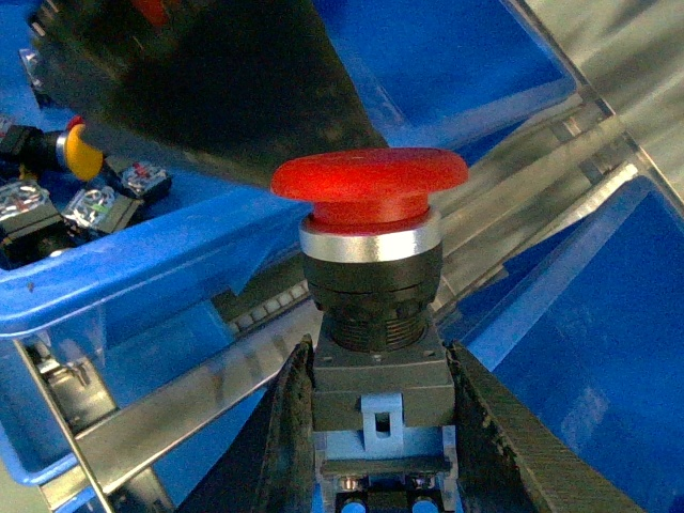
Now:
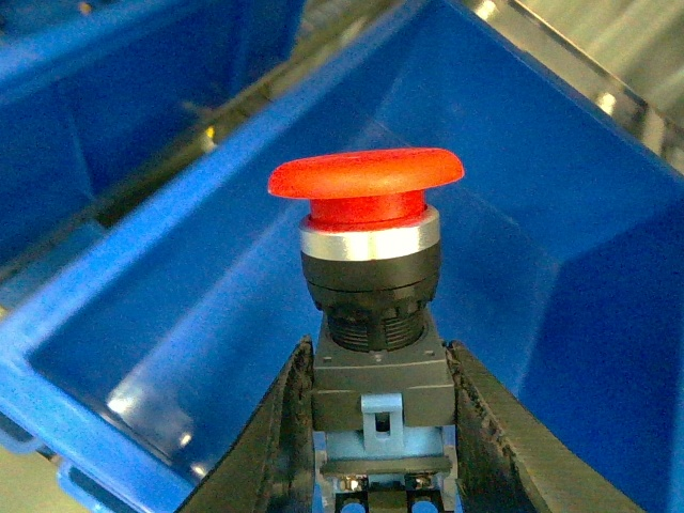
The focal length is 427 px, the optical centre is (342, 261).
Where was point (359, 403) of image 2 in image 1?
moved
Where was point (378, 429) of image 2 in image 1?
moved
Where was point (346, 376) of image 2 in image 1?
moved
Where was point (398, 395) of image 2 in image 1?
moved
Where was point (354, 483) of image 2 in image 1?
moved
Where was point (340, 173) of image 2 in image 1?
moved
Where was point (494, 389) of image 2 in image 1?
on the gripper
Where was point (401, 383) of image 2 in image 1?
moved
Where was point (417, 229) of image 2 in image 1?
moved
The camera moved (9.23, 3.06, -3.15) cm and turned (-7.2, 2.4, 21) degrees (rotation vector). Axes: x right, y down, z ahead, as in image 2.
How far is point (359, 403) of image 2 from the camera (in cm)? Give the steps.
Match in image 1: it moved, so can't triangulate
Estimated depth ≈ 8.3 cm
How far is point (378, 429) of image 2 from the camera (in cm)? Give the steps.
Match in image 1: it moved, so can't triangulate
Estimated depth ≈ 8.5 cm
